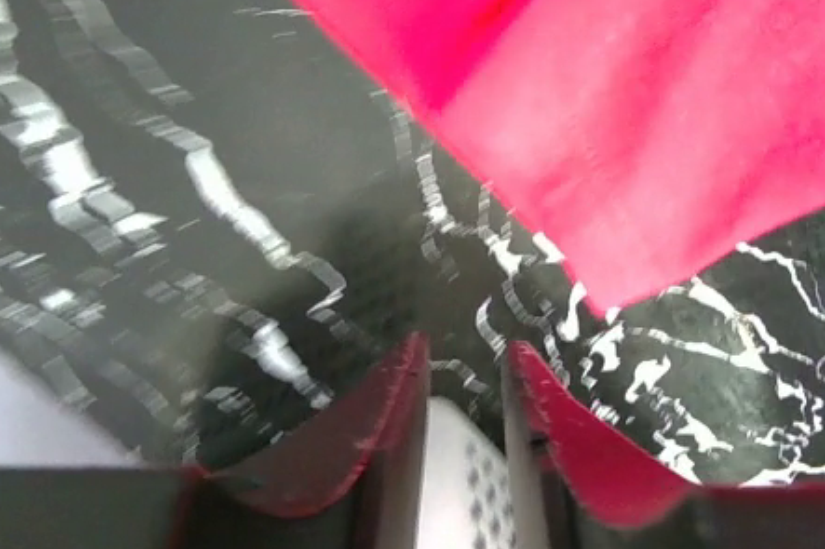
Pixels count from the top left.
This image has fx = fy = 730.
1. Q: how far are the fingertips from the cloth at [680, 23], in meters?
approx. 0.098 meters
